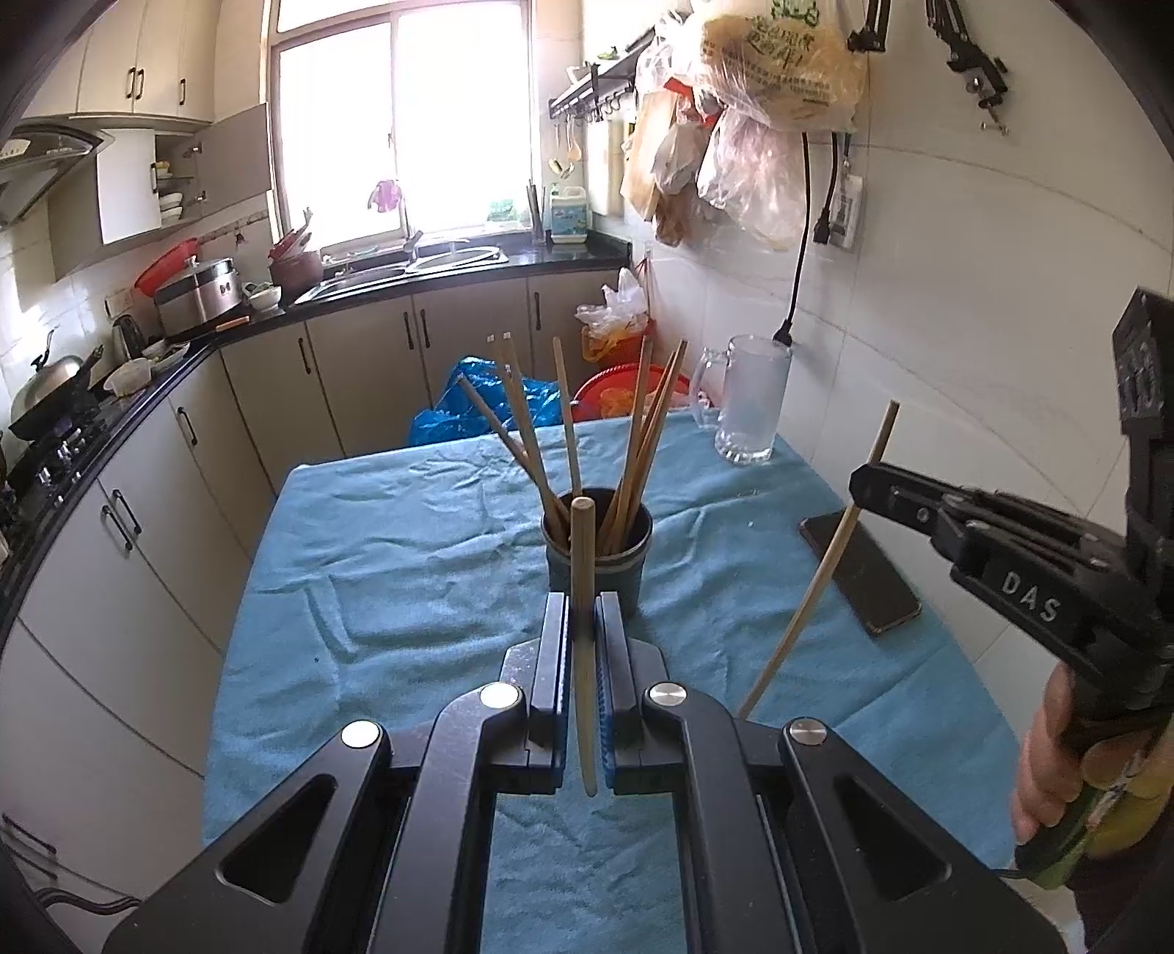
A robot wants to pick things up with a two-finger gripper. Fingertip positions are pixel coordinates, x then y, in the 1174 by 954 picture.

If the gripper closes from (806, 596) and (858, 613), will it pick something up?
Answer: No

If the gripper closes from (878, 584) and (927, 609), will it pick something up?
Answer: No

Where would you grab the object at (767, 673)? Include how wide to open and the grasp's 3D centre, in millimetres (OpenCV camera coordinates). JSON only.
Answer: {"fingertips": [[801, 555], [857, 578]], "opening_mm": 29, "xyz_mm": [110, 35, 179]}

